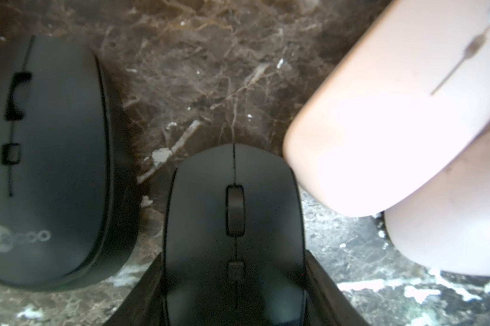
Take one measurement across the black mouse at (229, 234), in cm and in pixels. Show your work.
Actual size: about 5.3 cm
Edge pixels: (164, 234), (303, 234)
Apparent size = 303 - 164 = 139 px
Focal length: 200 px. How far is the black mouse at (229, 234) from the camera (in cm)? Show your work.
Distance = focal length * actual size / apparent size = 200 * 5.3 / 139 = 7.6 cm
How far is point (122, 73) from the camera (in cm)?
8.8
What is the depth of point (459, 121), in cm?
6.9
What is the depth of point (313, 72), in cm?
9.0
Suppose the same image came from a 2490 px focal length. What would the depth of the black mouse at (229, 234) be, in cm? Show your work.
Distance = focal length * actual size / apparent size = 2490 * 5.3 / 139 = 94.9 cm
